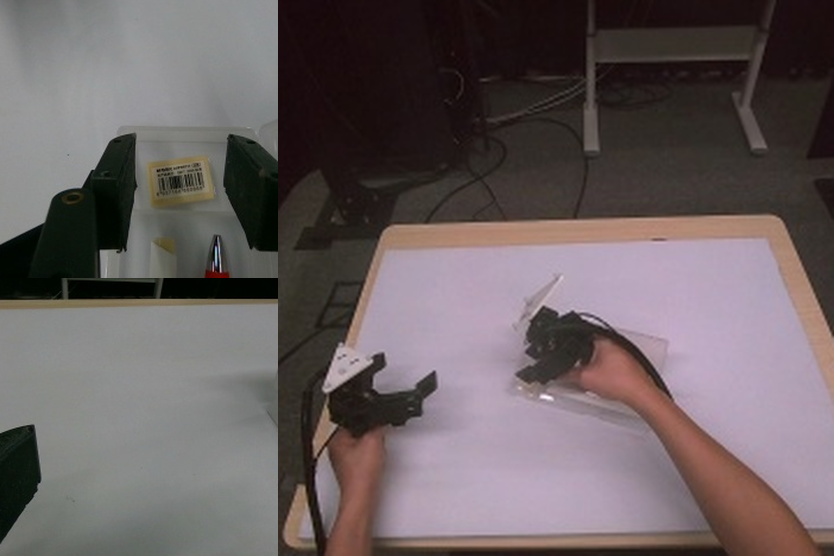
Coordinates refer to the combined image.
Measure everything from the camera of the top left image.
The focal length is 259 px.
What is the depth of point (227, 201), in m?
0.139
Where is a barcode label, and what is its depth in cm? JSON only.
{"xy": [181, 181], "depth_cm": 12.9}
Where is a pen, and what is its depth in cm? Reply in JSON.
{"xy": [214, 254], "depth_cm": 12.4}
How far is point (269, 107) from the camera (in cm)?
15.6
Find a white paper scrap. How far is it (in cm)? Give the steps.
Position in the image: (163, 254)
Opposite edges: (150, 257), (176, 257)
Size in pixels = 176 - 150 = 26 px
Physical size ≈ 1.2 cm
Depth = focal length * physical size / size in pixels = 259 * 1.2 / 26 = 12.0 cm
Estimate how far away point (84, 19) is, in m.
0.184
